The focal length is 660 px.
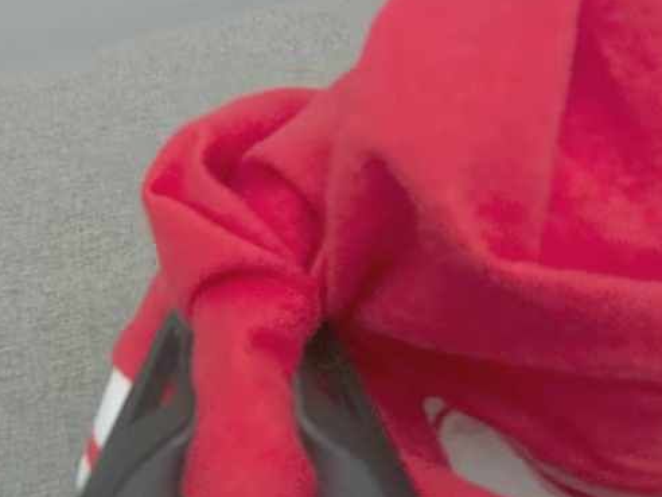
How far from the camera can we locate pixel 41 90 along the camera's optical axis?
27.1 centimetres

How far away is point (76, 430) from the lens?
158 mm

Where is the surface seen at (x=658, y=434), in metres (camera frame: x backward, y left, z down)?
(-0.087, -0.042, 0.024)

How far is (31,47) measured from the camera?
547 millimetres

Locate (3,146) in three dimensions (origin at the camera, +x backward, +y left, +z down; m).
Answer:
(-0.241, 0.125, -0.039)

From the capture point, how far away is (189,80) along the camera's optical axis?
10.19 inches

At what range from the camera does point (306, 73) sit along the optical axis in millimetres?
250

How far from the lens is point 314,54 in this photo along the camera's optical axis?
26.1cm

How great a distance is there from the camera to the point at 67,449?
155 mm

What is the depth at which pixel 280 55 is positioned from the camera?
10.42 inches

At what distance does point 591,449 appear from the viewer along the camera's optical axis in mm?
91
